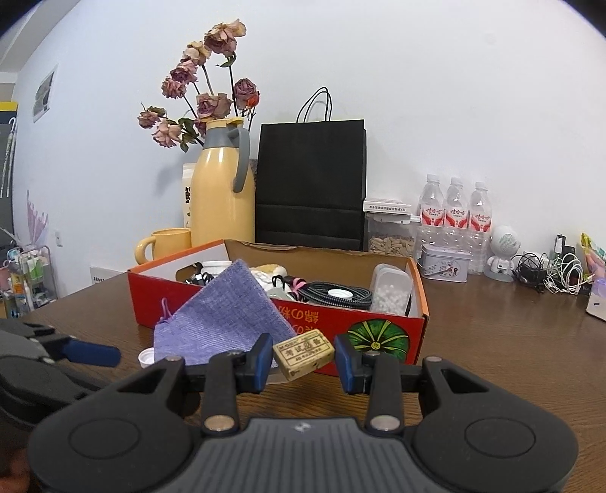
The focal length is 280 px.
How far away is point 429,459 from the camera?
0.137ft

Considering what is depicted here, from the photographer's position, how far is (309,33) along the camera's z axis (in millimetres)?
584

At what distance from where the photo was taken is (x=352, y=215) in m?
0.589

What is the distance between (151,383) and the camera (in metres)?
0.076

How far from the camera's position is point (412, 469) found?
40mm

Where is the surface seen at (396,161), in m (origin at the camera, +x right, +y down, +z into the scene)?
(0.230, -0.278, 0.634)

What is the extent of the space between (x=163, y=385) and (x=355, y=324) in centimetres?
17.2

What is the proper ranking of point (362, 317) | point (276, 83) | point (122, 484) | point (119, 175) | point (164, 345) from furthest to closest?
point (119, 175) > point (276, 83) > point (164, 345) > point (362, 317) > point (122, 484)

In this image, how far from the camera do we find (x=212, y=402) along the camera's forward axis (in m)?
0.064

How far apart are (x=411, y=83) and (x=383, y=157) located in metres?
0.228

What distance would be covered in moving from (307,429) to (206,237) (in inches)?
20.85

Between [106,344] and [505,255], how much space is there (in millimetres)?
787

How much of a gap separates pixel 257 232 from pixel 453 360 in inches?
20.58

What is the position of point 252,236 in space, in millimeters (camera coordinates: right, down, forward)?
(-109, -80, 585)

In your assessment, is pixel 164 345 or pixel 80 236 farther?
pixel 80 236

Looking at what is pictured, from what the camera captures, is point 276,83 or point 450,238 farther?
point 276,83

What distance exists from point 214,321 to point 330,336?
0.110 m

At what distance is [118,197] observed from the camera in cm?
92.3

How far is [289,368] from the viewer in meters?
0.133

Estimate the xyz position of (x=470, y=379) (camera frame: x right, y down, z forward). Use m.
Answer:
(0.052, 0.033, 0.072)

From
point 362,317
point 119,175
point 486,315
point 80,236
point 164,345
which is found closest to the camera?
point 362,317

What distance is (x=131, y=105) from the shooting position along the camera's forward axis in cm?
80.3
